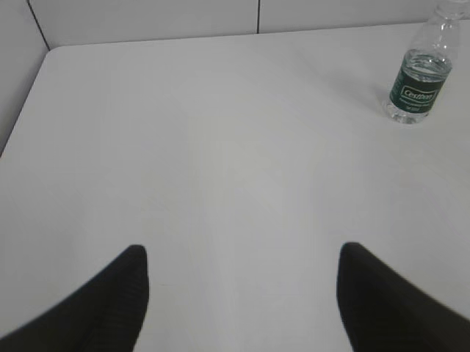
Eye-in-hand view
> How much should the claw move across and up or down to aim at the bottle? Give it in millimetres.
239mm to the right and 36mm up
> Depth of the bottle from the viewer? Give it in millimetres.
457mm
